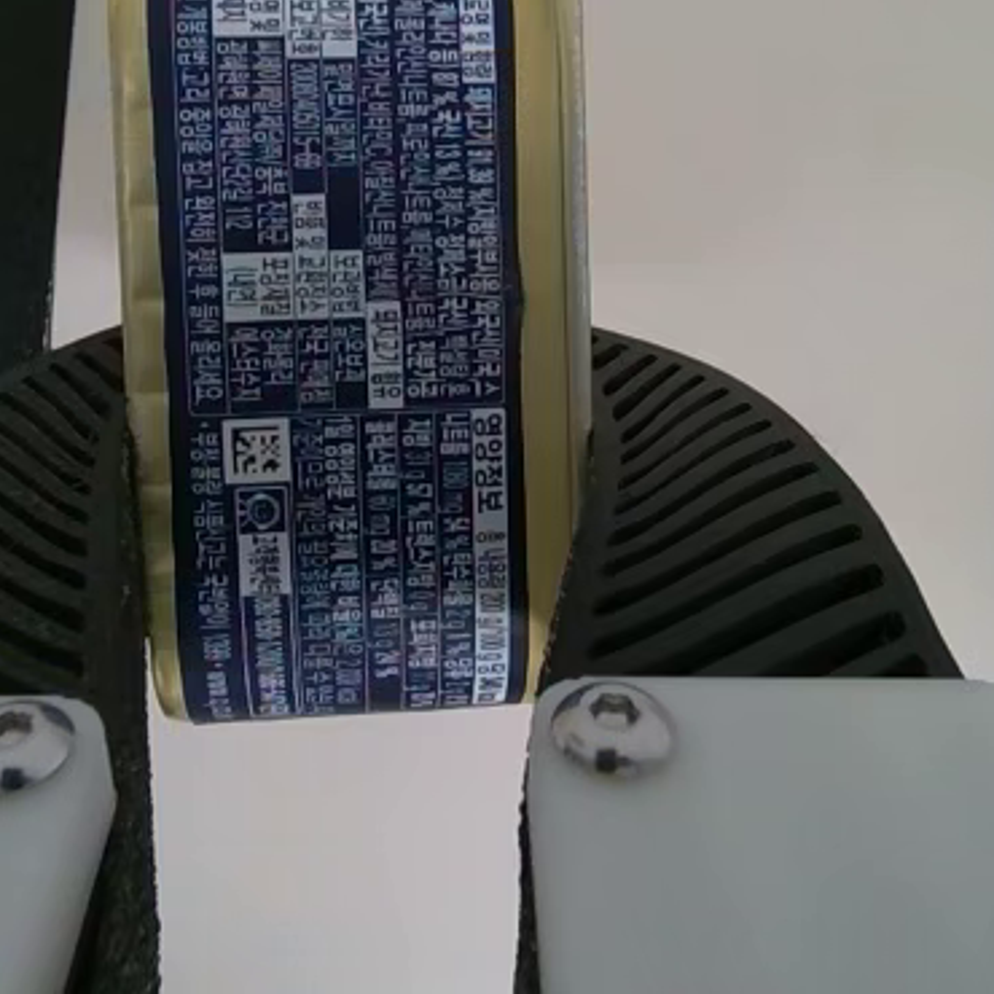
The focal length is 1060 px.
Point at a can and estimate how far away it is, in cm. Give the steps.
Location: (350, 149)
Edge pixels: (123, 327), (588, 305)
Apparent size = √((588 − 123)² + (327 − 305)²) = 466 px
True size ≈ 4.5 cm
Depth = focal length × true size ÷ apparent size = 1060 × 4.5 ÷ 466 = 10.2 cm
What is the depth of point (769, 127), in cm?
27.2
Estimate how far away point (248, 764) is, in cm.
25.5
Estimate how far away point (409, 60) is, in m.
0.102
